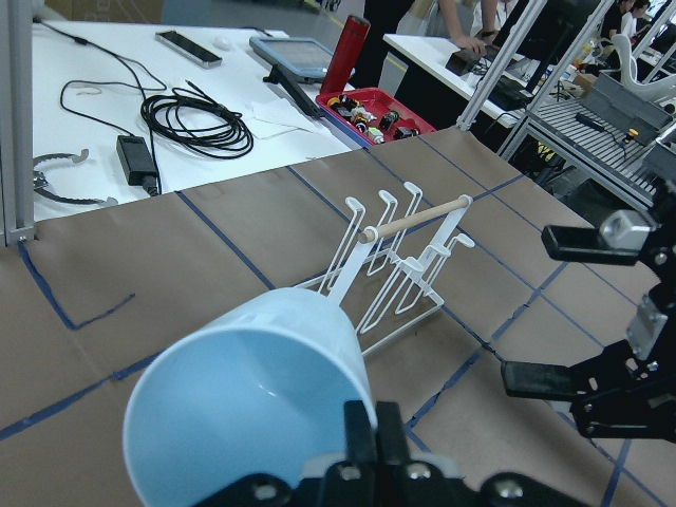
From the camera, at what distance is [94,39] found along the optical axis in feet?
3.699

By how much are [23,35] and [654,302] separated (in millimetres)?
512

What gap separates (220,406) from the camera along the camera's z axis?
19.7 cm

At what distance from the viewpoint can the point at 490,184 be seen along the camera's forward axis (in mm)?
1219

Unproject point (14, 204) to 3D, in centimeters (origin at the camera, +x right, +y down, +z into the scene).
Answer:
(-35.2, -5.5, 52.7)

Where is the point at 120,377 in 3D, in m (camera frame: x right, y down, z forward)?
(-0.227, 0.126, 0.505)

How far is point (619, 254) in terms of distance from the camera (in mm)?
223

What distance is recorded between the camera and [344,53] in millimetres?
1319

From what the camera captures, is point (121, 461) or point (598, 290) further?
point (598, 290)

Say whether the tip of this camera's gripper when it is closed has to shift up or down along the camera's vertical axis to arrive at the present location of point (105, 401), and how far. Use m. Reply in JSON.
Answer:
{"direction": "down", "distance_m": 0.087}

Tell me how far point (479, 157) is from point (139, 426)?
1.278 metres

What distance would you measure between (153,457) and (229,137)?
0.950 meters

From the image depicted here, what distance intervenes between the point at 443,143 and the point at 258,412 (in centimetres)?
118.6

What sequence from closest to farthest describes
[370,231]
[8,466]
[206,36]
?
[8,466] → [370,231] → [206,36]

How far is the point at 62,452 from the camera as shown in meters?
0.435

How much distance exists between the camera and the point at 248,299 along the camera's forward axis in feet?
2.129

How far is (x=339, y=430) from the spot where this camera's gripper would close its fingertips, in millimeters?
44

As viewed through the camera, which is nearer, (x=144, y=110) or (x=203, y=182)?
(x=203, y=182)

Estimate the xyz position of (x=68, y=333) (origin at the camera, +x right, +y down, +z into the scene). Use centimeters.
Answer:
(-28.9, 8.2, 51.9)

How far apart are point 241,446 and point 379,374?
464 mm

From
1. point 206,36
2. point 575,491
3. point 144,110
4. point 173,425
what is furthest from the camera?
point 206,36

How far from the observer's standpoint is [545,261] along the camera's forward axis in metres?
1.040

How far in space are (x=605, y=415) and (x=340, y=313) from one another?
0.168m

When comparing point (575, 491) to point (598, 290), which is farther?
point (598, 290)

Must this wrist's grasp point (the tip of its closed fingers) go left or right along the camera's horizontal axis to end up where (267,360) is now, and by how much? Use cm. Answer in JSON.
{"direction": "left", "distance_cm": 4.5}

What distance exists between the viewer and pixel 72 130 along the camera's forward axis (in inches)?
34.28

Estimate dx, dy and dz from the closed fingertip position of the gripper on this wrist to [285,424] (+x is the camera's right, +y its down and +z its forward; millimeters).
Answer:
(-36, 14, 47)
